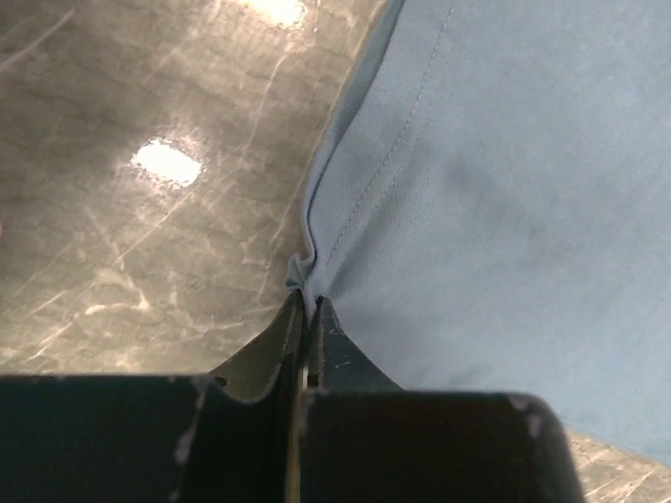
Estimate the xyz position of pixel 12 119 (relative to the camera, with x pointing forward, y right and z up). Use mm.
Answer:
(134, -104, 43)

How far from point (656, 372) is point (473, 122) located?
181 millimetres

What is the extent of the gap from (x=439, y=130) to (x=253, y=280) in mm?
92

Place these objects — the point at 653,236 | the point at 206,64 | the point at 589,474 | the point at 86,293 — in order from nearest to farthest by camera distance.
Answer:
the point at 206,64 → the point at 86,293 → the point at 653,236 → the point at 589,474

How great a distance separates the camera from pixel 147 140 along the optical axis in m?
0.143

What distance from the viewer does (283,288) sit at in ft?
0.572

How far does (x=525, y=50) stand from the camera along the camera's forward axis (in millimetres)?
149

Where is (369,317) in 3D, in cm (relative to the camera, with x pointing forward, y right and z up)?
(17.9, 1.4, -2.8)

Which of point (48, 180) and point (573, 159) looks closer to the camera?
point (48, 180)

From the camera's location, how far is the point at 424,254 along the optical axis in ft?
0.561

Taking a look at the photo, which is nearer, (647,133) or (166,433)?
(166,433)

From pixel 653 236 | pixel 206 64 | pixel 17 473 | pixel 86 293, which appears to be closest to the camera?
pixel 17 473

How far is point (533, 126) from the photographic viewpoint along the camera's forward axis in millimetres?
161

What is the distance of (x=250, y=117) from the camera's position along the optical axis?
5.78 inches

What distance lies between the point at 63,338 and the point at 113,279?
0.034 m

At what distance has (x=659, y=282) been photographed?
0.665 feet

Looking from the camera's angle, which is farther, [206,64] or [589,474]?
[589,474]

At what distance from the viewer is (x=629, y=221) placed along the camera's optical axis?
185 mm

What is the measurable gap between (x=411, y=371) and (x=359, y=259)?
66mm

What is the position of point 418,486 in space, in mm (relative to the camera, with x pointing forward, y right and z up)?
(29, 6, -16)

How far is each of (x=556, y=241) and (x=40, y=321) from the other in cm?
21.3

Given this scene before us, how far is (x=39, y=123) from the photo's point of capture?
0.445ft

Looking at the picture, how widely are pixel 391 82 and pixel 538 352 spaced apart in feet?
0.478
